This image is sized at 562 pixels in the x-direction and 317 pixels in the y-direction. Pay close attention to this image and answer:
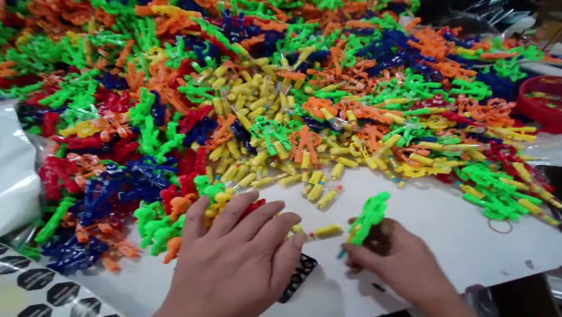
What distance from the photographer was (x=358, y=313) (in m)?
0.289

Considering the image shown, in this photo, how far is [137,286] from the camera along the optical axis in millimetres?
333

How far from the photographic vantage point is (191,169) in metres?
0.442

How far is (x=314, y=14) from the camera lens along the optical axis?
0.847 metres

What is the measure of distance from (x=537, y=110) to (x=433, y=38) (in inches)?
11.01

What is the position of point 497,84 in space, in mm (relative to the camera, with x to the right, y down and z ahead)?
(425, -190, 548)

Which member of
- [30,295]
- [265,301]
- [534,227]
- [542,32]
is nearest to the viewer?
[265,301]

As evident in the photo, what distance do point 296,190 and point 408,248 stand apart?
0.210 metres

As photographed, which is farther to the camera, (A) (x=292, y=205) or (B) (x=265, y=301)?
(A) (x=292, y=205)

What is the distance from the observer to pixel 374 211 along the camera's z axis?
28.3 cm

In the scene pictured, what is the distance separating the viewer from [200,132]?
0.467 m

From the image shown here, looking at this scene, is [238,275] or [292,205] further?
[292,205]

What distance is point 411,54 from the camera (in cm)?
58.7

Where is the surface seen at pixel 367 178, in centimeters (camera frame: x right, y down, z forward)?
(14.0, 4.3, 44.8)

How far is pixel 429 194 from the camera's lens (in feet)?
1.376

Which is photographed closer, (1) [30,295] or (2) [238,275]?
(2) [238,275]

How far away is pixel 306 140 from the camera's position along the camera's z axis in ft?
1.504

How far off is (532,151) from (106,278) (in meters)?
0.673

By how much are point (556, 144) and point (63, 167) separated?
2.517 feet

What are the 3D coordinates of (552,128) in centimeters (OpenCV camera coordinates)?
(50.7, -7.5, 49.8)

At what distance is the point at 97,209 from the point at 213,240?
0.801ft

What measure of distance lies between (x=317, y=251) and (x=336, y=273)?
0.043 m

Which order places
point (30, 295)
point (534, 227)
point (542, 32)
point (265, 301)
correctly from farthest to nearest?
point (542, 32)
point (534, 227)
point (30, 295)
point (265, 301)
